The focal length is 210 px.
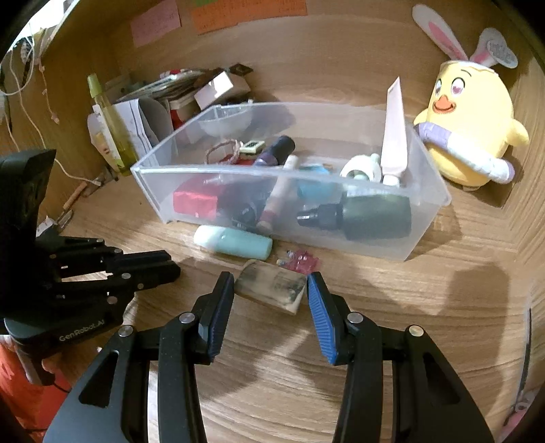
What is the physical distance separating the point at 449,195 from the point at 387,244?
6.2 cm

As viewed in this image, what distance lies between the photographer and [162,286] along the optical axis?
165 mm

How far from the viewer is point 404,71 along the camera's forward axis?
0.734 feet

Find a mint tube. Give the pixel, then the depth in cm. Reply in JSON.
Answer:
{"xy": [235, 244], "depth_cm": 17.3}

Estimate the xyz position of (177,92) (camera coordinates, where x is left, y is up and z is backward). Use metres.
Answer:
(0.152, 0.211, -0.271)

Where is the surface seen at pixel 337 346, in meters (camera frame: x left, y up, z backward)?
(-0.023, -0.044, -0.062)

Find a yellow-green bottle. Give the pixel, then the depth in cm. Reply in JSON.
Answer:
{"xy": [112, 125], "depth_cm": 26.4}

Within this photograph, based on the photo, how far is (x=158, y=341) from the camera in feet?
0.21

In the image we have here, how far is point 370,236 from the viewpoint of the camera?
145 millimetres

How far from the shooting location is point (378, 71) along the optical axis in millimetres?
244

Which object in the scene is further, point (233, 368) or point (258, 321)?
point (258, 321)

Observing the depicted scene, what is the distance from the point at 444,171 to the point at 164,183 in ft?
1.04

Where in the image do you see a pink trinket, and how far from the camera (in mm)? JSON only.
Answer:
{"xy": [302, 264], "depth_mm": 162}

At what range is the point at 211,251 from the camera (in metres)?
0.19

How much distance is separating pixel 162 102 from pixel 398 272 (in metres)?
0.40

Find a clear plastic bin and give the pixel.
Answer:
(204, 168)

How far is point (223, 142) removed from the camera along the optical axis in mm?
290

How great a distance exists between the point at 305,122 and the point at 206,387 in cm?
29.0

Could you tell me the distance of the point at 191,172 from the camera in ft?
0.49

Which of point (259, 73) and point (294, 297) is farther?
point (259, 73)

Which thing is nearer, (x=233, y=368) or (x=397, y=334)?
(x=397, y=334)

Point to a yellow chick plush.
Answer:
(470,125)
